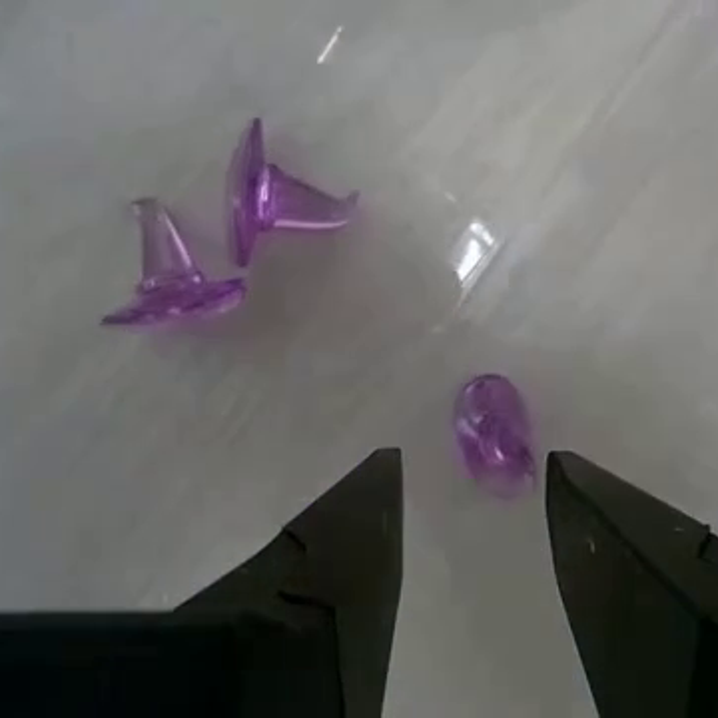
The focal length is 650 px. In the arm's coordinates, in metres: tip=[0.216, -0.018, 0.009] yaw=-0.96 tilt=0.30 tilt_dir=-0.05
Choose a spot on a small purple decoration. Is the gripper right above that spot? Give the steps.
Small purple decoration: at (491, 427)
Spot straight below the gripper: (453, 453)
Gap right in the picture ~ 0.007 m
Gap up in the picture ~ 0.005 m
Picture right, in the arm's axes = (cos(yaw), sin(yaw)) = (cos(-0.96), sin(-0.96)) = (0.574, -0.819)
Picture up, in the arm's axes = (-sin(yaw), cos(yaw)) = (0.819, 0.574)
Move = gap right * picture right + gap up * picture up = 0.007 * (0.574, -0.819) + 0.005 * (0.819, 0.574) = (0.008, -0.003) m
Target = tip + move = (0.216, -0.018) + (0.008, -0.003) = (0.224, -0.021) m
Distance to move = sqrt(0.008**2 + (-0.003)**2) = 0.009 m
Lined up (within 0.02 m)? 0.009 < 0.02, so yes
